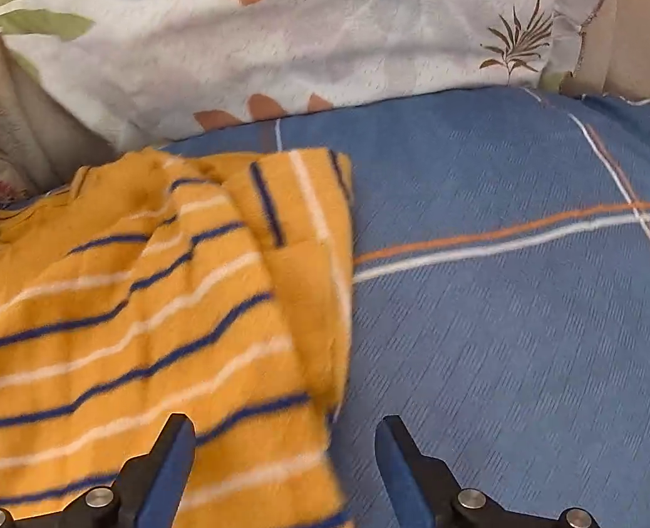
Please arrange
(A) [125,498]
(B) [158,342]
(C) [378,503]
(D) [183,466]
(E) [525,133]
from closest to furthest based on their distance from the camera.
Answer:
1. (A) [125,498]
2. (D) [183,466]
3. (C) [378,503]
4. (B) [158,342]
5. (E) [525,133]

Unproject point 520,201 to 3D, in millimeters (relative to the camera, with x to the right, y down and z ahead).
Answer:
(114, -39, 202)

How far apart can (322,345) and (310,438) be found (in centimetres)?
3.8

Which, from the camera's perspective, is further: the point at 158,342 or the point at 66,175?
the point at 66,175

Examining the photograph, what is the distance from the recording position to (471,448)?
0.430 ft

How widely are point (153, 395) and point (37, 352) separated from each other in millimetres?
72

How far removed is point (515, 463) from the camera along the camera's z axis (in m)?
0.125

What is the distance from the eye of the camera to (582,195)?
19.8 cm

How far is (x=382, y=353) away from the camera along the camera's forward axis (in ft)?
0.523

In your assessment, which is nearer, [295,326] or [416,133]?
[295,326]

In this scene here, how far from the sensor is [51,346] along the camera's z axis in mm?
147

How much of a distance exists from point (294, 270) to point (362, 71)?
18.1 centimetres

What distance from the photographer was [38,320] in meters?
0.148

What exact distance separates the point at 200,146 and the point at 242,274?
0.164 m

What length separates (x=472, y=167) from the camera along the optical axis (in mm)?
222

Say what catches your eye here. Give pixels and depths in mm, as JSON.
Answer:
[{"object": "blue bedspread", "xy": [573, 341], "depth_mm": 151}]

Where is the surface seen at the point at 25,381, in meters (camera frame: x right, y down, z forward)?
(-0.142, 0.051, 0.136)

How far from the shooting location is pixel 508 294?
0.170 meters
